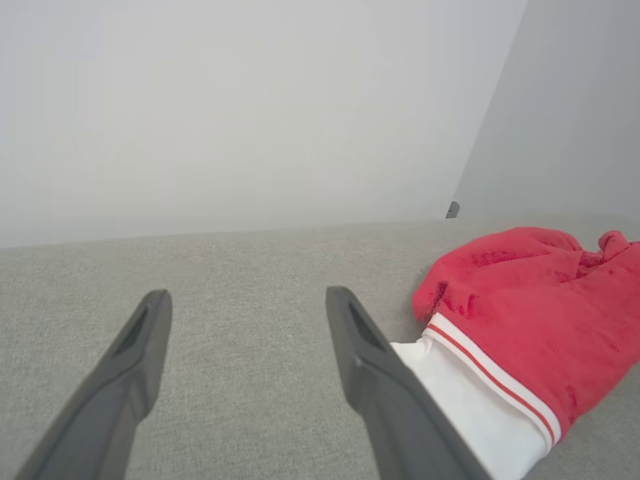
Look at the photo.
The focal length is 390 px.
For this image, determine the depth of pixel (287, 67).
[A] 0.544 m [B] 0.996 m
A
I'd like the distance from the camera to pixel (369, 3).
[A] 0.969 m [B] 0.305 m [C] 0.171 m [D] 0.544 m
D
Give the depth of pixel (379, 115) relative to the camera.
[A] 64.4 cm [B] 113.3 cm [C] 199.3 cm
A
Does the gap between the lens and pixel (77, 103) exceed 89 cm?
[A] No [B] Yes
A
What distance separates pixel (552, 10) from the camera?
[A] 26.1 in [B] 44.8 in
A
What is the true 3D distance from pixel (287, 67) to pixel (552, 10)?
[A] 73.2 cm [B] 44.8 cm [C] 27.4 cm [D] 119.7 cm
B
